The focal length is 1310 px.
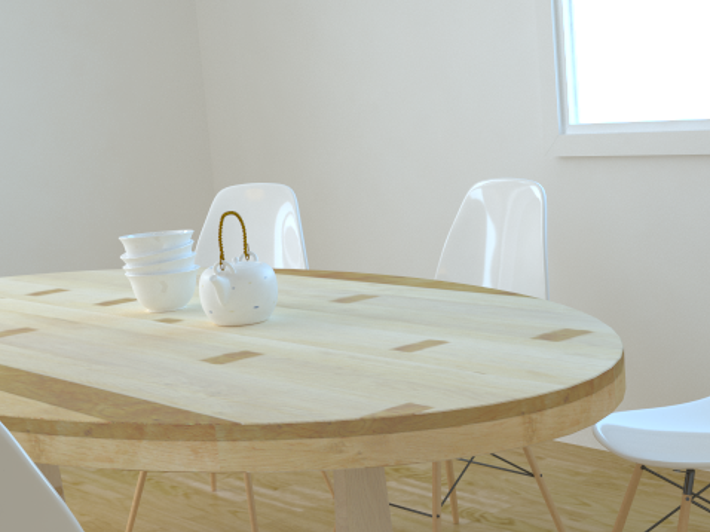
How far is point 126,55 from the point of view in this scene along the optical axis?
5.14 metres

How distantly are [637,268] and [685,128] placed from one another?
452 millimetres

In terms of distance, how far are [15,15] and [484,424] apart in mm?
3613

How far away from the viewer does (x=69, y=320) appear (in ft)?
8.86

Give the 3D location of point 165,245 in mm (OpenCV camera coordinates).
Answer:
(-377, -39, 2657)

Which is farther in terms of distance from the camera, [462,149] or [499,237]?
[462,149]

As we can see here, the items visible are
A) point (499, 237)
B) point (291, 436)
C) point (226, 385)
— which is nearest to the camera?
point (291, 436)

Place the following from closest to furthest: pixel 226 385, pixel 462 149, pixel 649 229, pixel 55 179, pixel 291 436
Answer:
pixel 291 436
pixel 226 385
pixel 649 229
pixel 462 149
pixel 55 179

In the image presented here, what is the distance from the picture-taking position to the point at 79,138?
5029mm

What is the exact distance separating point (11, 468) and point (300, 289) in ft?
5.25

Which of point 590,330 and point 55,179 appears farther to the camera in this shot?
point 55,179

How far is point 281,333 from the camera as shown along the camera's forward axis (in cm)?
234

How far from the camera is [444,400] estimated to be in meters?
1.74

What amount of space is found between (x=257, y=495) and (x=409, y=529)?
23.5 inches

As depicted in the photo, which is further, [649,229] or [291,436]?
[649,229]

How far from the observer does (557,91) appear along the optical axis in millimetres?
3841

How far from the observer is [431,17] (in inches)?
168

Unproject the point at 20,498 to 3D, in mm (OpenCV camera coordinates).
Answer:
(-324, 226, 1288)

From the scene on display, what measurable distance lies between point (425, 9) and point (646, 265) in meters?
1.17

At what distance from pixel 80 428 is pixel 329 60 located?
3061 mm

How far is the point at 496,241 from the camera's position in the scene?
10.5 feet

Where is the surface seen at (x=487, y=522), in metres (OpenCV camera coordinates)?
(0.35, 0.67, 3.41)

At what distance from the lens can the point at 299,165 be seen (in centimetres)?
495
